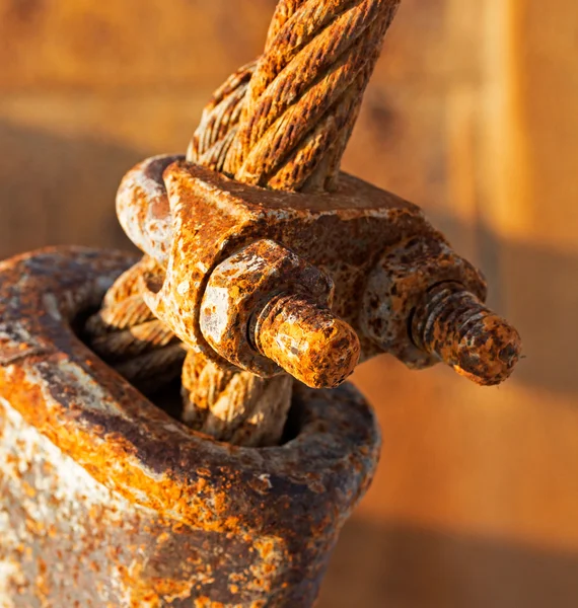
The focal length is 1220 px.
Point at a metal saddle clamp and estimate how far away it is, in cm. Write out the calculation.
Position in the image: (308, 278)
Opposite edges: (120, 220), (518, 338)
Apparent size = sqrt((518 - 120)**2 + (338 - 220)**2) = 415 px
Actual size ~ 7.3 cm
Distance = focal length * actual size / apparent size = 1220 * 7.3 / 415 = 21.5 cm
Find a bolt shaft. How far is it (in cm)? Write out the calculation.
Position in the image: (465, 333)
Opposite edges: (422, 301), (512, 369)
Apparent size = sqrt((512 - 422)**2 + (369 - 301)**2) = 113 px
Actual size ~ 2.0 cm
Distance = focal length * actual size / apparent size = 1220 * 2.0 / 113 = 21.6 cm
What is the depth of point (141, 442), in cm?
22.7
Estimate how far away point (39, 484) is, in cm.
24.1
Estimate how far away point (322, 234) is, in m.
0.216
